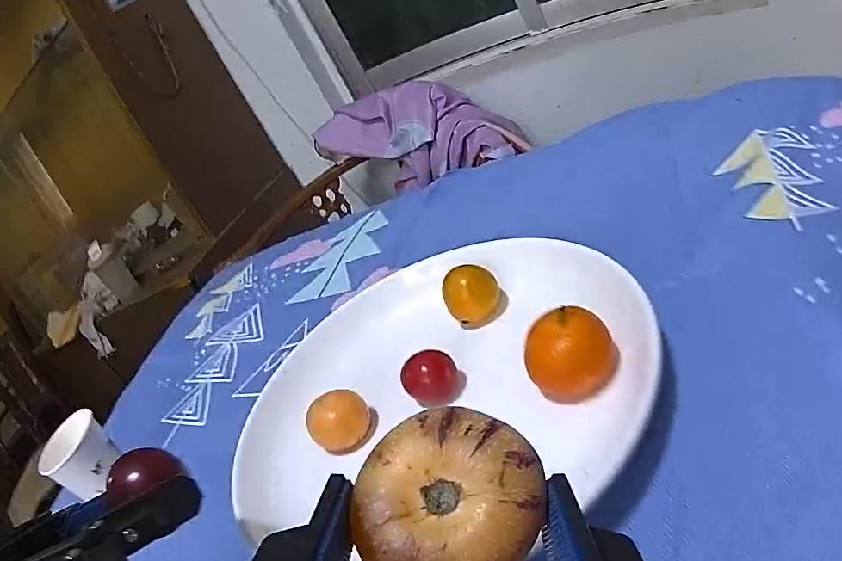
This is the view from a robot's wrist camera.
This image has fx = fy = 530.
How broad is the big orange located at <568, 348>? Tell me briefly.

Somewhere near 4.5 cm.

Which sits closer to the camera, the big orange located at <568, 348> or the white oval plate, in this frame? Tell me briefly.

The big orange is closer.

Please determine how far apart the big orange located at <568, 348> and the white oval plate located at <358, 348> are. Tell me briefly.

It comes to 17.9 cm.

